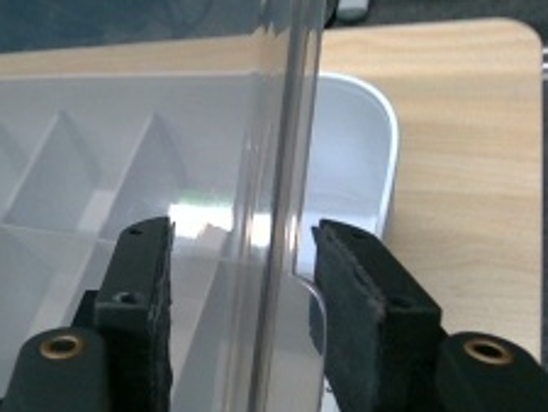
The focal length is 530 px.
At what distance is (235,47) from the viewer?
162 mm

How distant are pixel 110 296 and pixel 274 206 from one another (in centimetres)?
3.2

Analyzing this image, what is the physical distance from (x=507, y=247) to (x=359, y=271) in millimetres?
199

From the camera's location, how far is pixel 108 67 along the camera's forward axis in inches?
6.83

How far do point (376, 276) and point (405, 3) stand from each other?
1.43 m

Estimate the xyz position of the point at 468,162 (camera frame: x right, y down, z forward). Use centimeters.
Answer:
(9.8, -2.2, 29.1)

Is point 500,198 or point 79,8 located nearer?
point 79,8

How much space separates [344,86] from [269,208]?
0.15 meters

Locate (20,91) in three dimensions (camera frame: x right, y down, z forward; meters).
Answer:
(-0.092, -0.042, 0.182)

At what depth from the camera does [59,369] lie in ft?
0.20

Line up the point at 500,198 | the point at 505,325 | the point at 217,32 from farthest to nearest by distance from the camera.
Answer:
the point at 500,198
the point at 505,325
the point at 217,32

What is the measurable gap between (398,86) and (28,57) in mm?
217

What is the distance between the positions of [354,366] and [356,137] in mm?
173

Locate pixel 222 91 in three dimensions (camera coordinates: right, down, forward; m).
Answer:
(-0.016, -0.034, 0.160)

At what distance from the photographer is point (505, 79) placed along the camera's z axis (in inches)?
12.39

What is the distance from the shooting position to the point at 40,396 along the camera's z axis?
56 mm

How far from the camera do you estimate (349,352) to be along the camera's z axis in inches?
3.39

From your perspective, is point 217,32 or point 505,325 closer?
point 217,32

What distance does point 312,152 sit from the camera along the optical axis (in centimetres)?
26.6

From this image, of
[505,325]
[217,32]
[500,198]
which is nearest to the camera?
[217,32]

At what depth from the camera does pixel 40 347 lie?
6.4 cm

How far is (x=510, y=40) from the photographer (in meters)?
0.33
